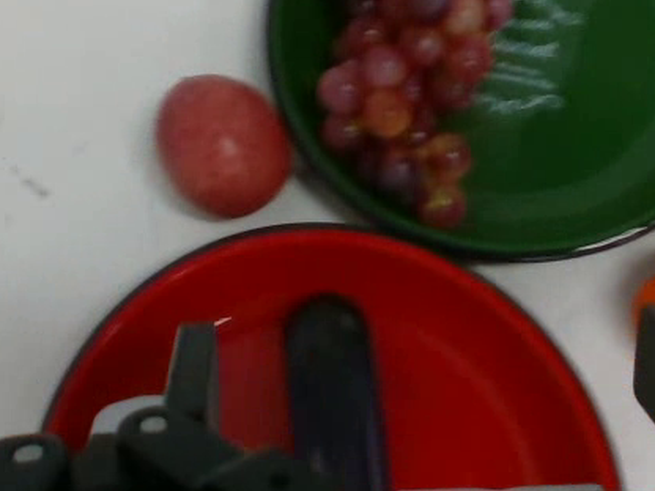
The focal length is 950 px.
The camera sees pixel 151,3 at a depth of 47 centimeters.
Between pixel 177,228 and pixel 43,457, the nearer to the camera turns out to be pixel 43,457.
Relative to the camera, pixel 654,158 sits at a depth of 43 centimeters.
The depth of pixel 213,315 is 43 centimeters.
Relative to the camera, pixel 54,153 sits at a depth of 45 centimeters.
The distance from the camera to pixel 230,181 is 40 centimeters.
